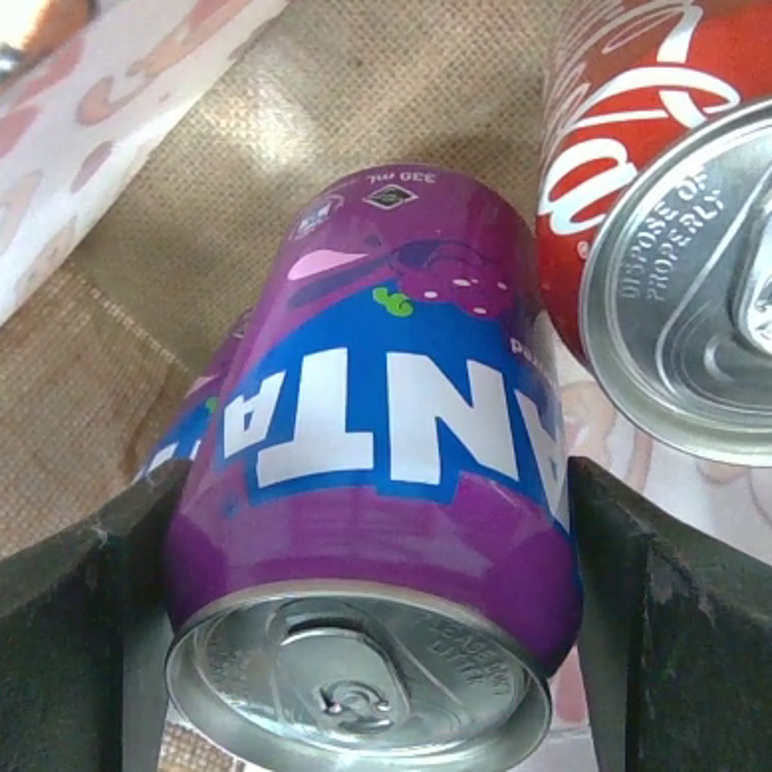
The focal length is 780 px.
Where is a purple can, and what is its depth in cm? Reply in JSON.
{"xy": [378, 594], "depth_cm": 9.2}
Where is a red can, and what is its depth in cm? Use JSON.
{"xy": [703, 18], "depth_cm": 9.8}
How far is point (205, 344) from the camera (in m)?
0.26
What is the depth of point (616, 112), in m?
0.10
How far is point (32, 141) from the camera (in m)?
0.13
